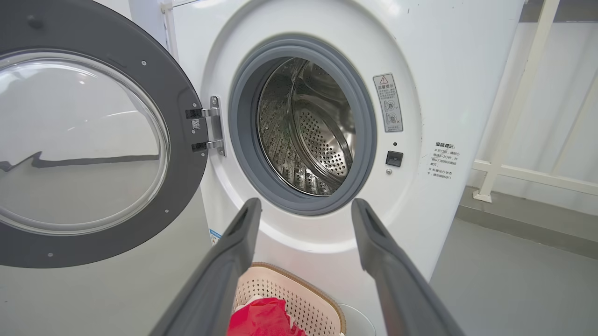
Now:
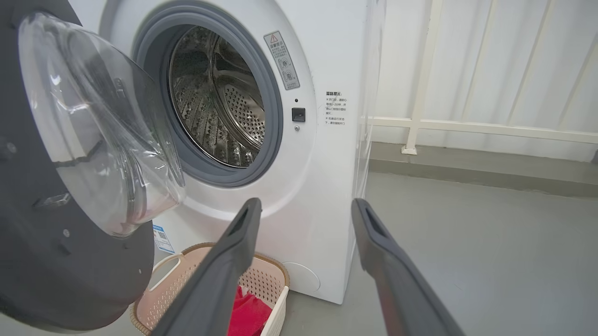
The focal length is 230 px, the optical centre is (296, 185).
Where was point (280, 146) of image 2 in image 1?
[364, 185]
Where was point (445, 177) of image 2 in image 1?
[523, 234]
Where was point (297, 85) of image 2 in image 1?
[400, 129]
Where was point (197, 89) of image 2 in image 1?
[276, 110]
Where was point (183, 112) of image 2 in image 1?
[261, 130]
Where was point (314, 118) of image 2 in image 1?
[414, 166]
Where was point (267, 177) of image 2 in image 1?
[342, 213]
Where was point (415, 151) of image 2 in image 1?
[489, 198]
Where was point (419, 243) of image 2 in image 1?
[489, 310]
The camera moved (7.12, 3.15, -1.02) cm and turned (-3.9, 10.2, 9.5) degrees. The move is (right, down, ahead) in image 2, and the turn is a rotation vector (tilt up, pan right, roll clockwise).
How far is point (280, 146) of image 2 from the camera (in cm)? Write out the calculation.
In image 1: (364, 185)
Lens distortion: small
Without the rotation = (364, 185) rotated by (3.9, -10.2, -9.5) degrees = (319, 162)
Parallax in x = 319 - 280 = 39 px
Pixels from centre = 319 - 296 = 23 px
Depth = (focal length · move right - pixels from centre · move ahead) / parallax = (230 · 7.12 - 23 · (-1.02)) / 39 = (1637.6 - (-23.46)) / 39 = 1661.06 / 39 = 42.6 cm
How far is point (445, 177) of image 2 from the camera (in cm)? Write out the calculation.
In image 1: (523, 234)
Lens distortion: too large to triangulate
Depth ≈ 107.0 cm
